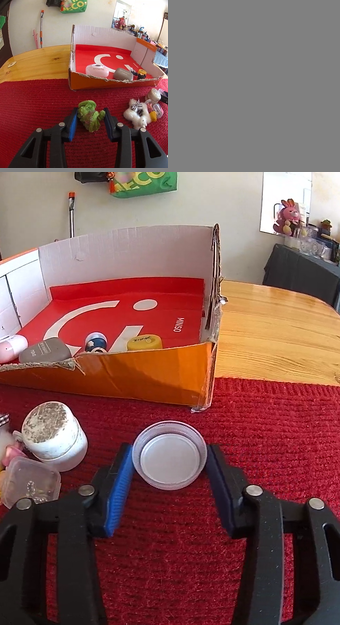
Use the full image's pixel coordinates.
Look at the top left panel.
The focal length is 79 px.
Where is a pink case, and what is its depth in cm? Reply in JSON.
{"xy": [97, 70], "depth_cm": 15.5}
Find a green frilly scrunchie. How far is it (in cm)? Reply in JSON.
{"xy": [90, 116], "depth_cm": 9.7}
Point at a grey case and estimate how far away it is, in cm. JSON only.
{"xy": [124, 75], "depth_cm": 16.8}
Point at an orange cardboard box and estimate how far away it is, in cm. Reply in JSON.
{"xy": [103, 84], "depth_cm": 13.9}
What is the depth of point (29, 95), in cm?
13.0
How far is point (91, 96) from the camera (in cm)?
15.0
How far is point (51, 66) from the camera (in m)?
0.210
